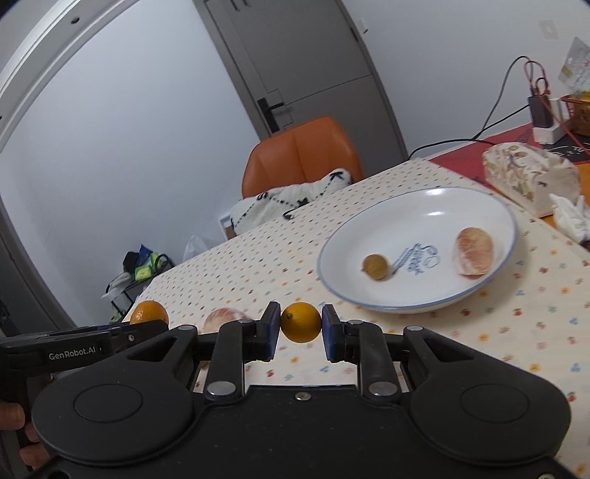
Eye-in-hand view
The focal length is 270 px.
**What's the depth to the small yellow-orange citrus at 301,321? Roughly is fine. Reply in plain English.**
I'd say 126 mm.

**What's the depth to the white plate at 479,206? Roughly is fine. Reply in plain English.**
259 mm from the camera.

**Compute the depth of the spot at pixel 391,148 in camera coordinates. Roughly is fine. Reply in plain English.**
Looks like 1749 mm.

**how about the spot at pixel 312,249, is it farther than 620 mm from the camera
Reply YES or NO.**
NO

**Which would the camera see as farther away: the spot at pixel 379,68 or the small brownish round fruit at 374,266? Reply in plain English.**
Looks like the spot at pixel 379,68.

